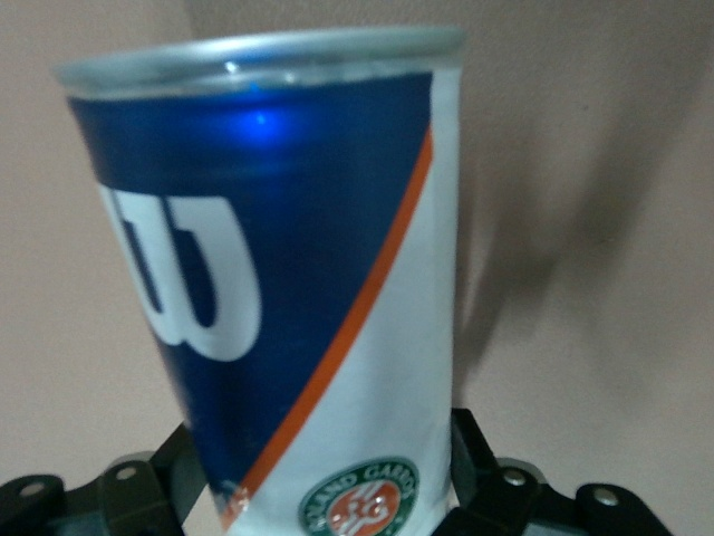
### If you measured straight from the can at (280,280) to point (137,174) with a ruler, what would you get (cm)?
Straight line: 2.6 cm.

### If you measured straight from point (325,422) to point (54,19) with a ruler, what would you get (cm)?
Straight line: 13.2 cm.

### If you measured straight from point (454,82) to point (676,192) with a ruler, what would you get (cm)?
Straight line: 8.7 cm.

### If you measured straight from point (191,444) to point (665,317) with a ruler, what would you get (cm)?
Straight line: 16.1 cm.

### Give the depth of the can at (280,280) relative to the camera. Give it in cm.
It's about 6.8 cm away.

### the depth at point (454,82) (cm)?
Approximately 8.8 cm.

